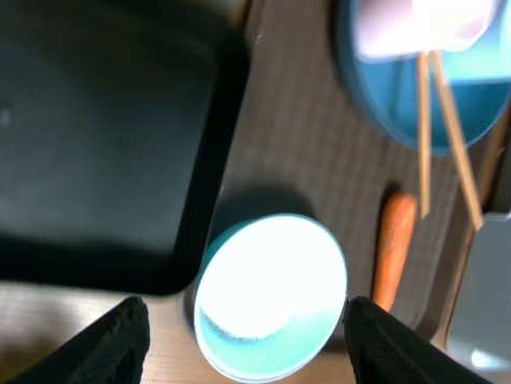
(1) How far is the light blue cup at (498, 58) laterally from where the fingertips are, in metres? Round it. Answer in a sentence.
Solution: I need to move sideways to line up with the light blue cup at (498, 58), and the move is 0.20 m right.
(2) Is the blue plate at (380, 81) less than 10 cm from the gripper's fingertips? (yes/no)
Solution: No
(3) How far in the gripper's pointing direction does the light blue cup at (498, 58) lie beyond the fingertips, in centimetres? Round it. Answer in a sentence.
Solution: The remaining forward travel before the fingers are even with the light blue cup at (498, 58) is 21 cm.
